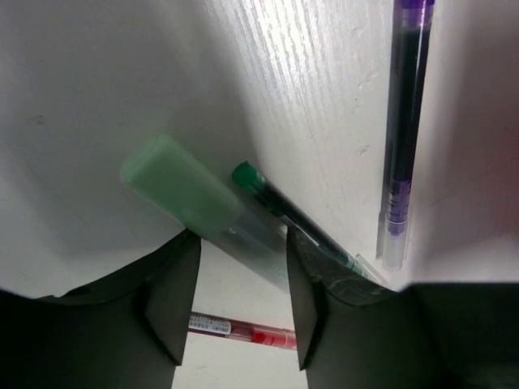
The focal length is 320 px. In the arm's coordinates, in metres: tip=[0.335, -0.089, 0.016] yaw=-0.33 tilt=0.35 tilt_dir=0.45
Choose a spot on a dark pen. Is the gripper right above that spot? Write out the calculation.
Dark pen: pixel (401, 138)
Where the gripper would land: (242, 233)
Gap right in the picture ≈ 0.069 m
Gap up in the picture ≈ 0.043 m
Picture right, in the arm's axes = (cos(yaw), sin(yaw)) = (cos(-0.33), sin(-0.33)) = (0.946, -0.324)
Picture up, in the arm's axes = (-sin(yaw), cos(yaw)) = (0.324, 0.946)
Move = gap right × picture right + gap up × picture up = 0.069 × (0.946, -0.324) + 0.043 × (0.324, 0.946) = (0.079, 0.018) m
New position = tip + move = (0.335, -0.089) + (0.079, 0.018) = (0.414, -0.071) m
Distance to move = √(0.079² + 0.018²) = 0.081 m
Lined up (within 0.02 m)? 0.081 ≥ 0.02, so no
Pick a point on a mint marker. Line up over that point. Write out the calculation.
Mint marker: pixel (182, 190)
Where the gripper would land: (242, 233)
Gap right in the picture ≈ -0.023 m
Gap up in the picture ≈ 0.031 m
Picture right, in the arm's axes = (cos(yaw), sin(yaw)) = (cos(-0.33), sin(-0.33)) = (0.946, -0.324)
Picture up, in the arm's axes = (-sin(yaw), cos(yaw)) = (0.324, 0.946)
Move = gap right × picture right + gap up × picture up = -0.023 × (0.946, -0.324) + 0.031 × (0.324, 0.946) = (-0.012, 0.037) m
New position = tip + move = (0.335, -0.089) + (-0.012, 0.037) = (0.323, -0.052) m
Distance to move = √((-0.012)² + 0.037²) = 0.039 m
Lined up before the move (within 0.02 m)? 0.039 ≥ 0.02, so no
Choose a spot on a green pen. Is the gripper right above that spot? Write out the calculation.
Green pen: pixel (283, 212)
Where the gripper would land: (242, 233)
Gap right in the picture ≈ 0.020 m
Gap up in the picture ≈ 0.008 m
Picture right, in the arm's axes = (cos(yaw), sin(yaw)) = (cos(-0.33), sin(-0.33)) = (0.946, -0.324)
Picture up, in the arm's axes = (-sin(yaw), cos(yaw)) = (0.324, 0.946)
Move = gap right × picture right + gap up × picture up = 0.020 × (0.946, -0.324) + 0.008 × (0.324, 0.946) = (0.022, 0.001) m
New position = tip + move = (0.335, -0.089) + (0.022, 0.001) = (0.357, -0.088) m
Distance to move = √(0.022² + 0.001²) = 0.022 m
Lined up (within 0.02 m)? 0.022 ≥ 0.02, so no
